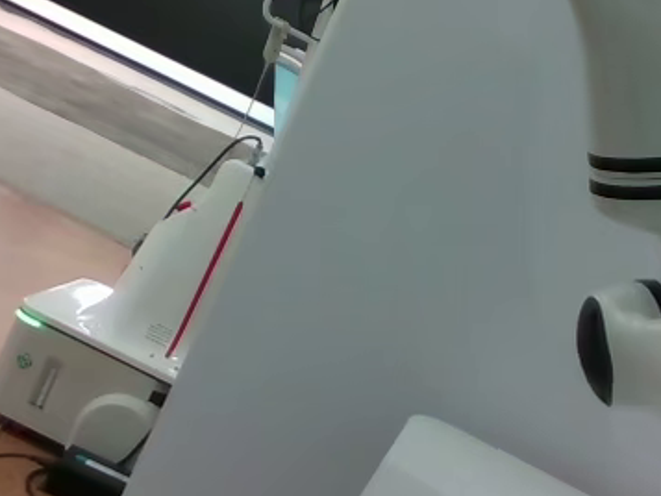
Query: How far is the spot at pixel (x=15, y=17) from where the picture was taken (inches)? Round it.
Result: 174 in
Query: quick check: the spot at pixel (x=515, y=359) or the spot at pixel (x=19, y=256) closer to cam?
Result: the spot at pixel (x=515, y=359)
Query: The spot at pixel (x=656, y=45) is how far from the camera (inches)? Round it.
Result: 18 in
Query: Not the pixel distance, the real one: how far is the spot at pixel (x=337, y=298) from the spot at pixel (x=515, y=359) (inches)? Round it.
Result: 5 in
Query: Which is farther away in this picture, the spot at pixel (x=50, y=139) or the spot at pixel (x=337, y=298)?
Result: the spot at pixel (x=50, y=139)
Query: For this image, determine the depth of the spot at pixel (x=573, y=152). (in inches) Round it.
Result: 29 in
